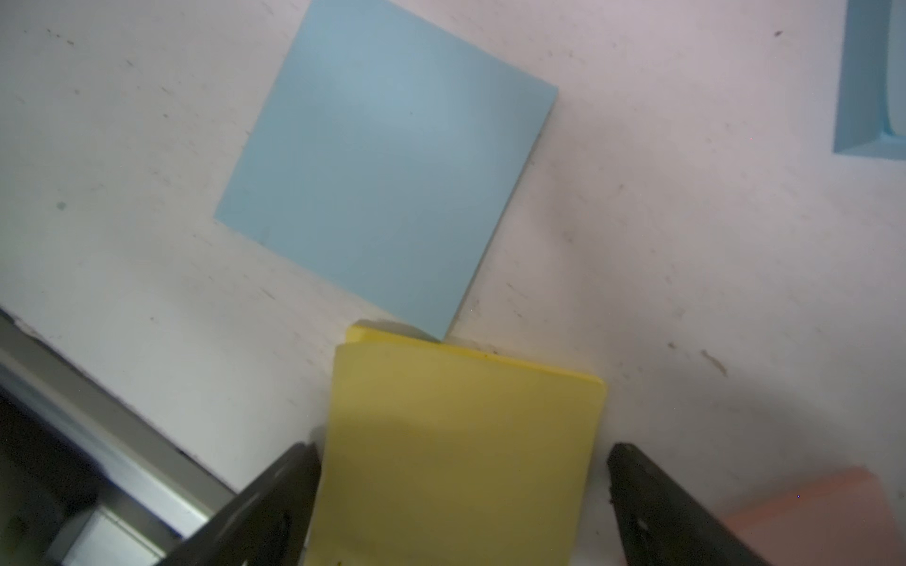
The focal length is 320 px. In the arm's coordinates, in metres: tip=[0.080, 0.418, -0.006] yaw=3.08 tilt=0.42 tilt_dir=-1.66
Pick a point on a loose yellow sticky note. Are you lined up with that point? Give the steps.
Loose yellow sticky note: pixel (465, 402)
Where the gripper would land: (456, 462)
Gap right in the picture ≈ 0.002 m
Gap up in the picture ≈ 0.021 m
Picture right, in the arm's axes = (cos(yaw), sin(yaw)) = (cos(3.08), sin(3.08)) = (-0.998, 0.062)
Picture up, in the arm's axes = (-sin(yaw), cos(yaw)) = (-0.062, -0.998)
Move = gap right · picture right + gap up · picture up = 0.002 · (-0.998, 0.062) + 0.021 · (-0.062, -0.998) = (-0.003, -0.021) m
Target = tip + move = (0.080, 0.418) + (-0.003, -0.021) = (0.077, 0.397) m
Distance to move = √((-0.003)² + (-0.021)²) = 0.021 m
Lined up (within 0.02 m)? 0.021 ≥ 0.02, so no
